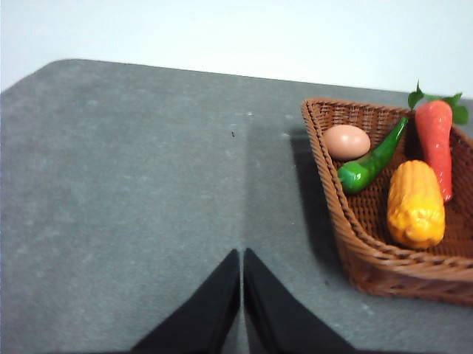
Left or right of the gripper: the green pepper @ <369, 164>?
Right

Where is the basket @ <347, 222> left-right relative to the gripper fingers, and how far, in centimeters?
7.3 centimeters right

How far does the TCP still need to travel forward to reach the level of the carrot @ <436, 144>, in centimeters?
27.7 centimeters

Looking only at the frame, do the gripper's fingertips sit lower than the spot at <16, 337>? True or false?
False

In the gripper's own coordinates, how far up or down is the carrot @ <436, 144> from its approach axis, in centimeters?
3.0 centimeters down

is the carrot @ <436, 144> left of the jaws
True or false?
False

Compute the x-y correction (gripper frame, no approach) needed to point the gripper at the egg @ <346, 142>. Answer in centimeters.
12.4 centimeters right, then 3.0 centimeters down

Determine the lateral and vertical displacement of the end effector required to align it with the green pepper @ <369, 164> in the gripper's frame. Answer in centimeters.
13.6 centimeters right, then 4.3 centimeters down

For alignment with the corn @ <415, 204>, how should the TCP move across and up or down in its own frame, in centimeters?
14.1 centimeters right, then 4.7 centimeters down

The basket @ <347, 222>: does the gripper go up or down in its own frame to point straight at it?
Down

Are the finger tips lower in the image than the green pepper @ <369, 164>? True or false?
True

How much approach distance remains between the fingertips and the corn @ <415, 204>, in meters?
0.146 meters

